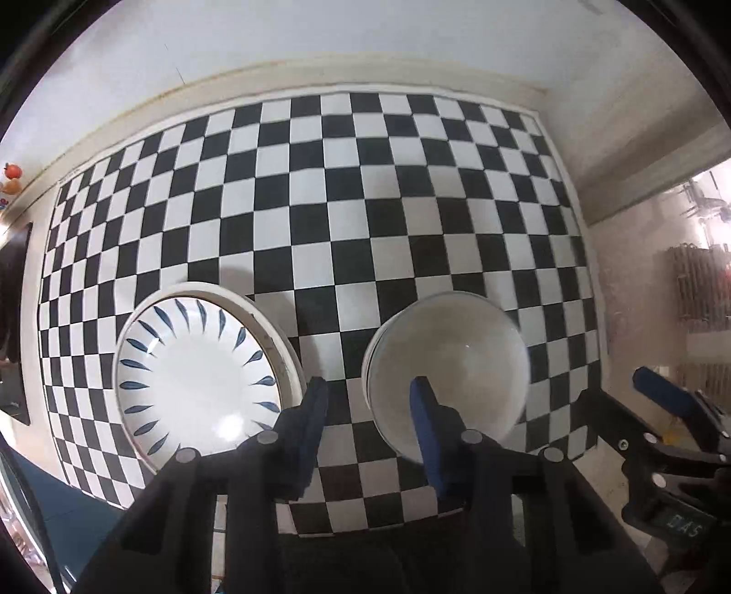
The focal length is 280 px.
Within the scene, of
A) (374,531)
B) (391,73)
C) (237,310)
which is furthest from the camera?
(391,73)

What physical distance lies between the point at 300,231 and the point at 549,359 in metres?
0.297

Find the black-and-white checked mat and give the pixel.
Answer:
(366,197)

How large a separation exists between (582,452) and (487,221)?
332 millimetres

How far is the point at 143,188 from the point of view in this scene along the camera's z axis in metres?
0.236

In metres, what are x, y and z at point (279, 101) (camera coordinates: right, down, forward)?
(-0.108, -0.257, 0.265)

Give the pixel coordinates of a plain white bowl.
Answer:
(450, 366)

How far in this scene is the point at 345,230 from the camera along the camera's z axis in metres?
0.254

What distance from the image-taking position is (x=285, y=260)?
0.245 meters

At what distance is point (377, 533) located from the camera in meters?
0.223

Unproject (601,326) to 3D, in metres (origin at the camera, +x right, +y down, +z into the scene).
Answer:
(0.316, 0.023, 0.278)

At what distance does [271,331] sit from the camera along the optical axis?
0.199 meters

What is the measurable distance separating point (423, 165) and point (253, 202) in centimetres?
18.2

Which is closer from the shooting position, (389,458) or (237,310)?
(237,310)

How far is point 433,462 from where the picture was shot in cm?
7.6

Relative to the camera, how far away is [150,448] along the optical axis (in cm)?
17.7

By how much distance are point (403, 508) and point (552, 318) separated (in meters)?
0.261

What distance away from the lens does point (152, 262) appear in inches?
9.08

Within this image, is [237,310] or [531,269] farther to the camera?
[531,269]
